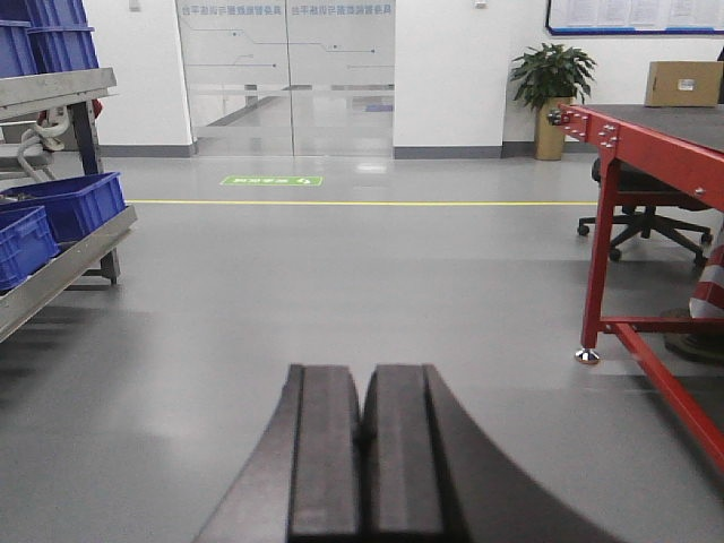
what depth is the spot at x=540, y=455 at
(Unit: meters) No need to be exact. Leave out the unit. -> 1.42
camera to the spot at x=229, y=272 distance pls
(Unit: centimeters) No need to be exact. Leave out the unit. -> 256
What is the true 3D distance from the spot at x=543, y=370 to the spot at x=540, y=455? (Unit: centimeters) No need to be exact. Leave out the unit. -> 40
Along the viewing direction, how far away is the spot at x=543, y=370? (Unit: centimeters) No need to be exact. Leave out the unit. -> 178
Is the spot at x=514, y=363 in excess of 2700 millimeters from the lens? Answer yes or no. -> no
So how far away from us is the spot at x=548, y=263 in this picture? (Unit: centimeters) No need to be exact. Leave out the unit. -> 262
